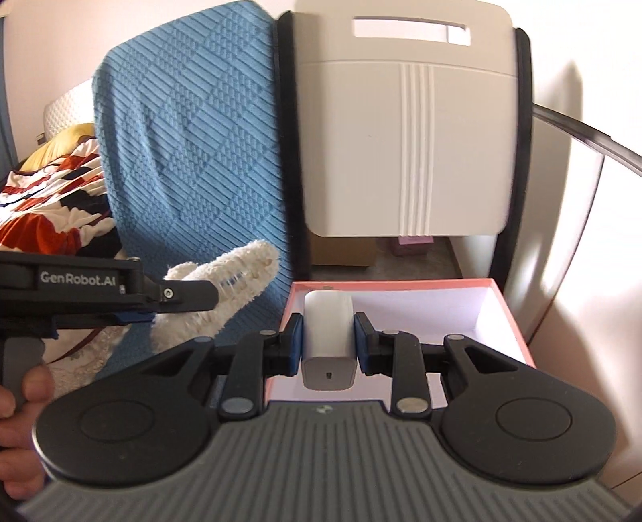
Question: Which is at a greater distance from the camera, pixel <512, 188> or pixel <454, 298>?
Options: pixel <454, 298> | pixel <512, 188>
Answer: pixel <454, 298>

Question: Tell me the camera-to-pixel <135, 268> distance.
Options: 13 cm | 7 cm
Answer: 13 cm

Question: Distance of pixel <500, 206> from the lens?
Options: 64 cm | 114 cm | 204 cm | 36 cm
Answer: 36 cm

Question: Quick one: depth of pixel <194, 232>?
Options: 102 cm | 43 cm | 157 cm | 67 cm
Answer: 43 cm

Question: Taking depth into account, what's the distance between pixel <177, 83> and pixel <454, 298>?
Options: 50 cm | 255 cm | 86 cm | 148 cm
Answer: 50 cm

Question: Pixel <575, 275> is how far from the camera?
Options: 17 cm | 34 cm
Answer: 34 cm

